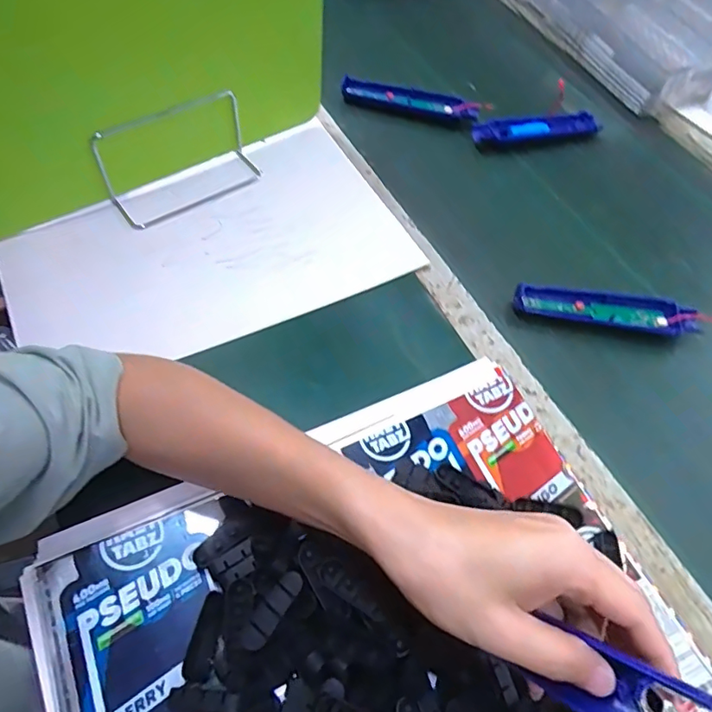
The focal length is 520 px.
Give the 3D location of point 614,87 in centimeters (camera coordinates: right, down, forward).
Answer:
(35.7, -37.0, 72.2)

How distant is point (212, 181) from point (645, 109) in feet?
1.875

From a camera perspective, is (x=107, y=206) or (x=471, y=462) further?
(x=107, y=206)

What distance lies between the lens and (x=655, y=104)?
0.685 m

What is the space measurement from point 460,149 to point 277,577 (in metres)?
0.548

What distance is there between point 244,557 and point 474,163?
0.529m

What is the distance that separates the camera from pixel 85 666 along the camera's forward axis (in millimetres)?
313

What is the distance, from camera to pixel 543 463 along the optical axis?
0.406 meters

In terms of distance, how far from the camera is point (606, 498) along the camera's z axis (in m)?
0.410

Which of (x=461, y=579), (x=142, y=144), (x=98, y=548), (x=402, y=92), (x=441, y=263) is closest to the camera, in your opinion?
(x=461, y=579)

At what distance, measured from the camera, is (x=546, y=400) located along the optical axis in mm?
455

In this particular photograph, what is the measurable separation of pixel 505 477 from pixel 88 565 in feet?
0.979

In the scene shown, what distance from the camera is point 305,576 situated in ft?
1.051

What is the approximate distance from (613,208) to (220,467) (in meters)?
0.547

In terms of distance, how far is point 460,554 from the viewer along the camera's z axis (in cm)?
24.6

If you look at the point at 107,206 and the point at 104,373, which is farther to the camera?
the point at 107,206

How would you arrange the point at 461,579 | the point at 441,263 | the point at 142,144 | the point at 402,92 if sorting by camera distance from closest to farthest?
1. the point at 461,579
2. the point at 441,263
3. the point at 142,144
4. the point at 402,92

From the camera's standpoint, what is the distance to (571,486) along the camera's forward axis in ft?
1.309

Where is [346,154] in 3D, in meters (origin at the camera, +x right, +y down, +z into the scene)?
(-0.012, -0.239, 0.621)

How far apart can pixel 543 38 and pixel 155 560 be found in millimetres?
856

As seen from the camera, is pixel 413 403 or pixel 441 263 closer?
pixel 413 403

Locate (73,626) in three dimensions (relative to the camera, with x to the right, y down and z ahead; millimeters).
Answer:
(-174, 166, 322)

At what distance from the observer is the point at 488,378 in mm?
438
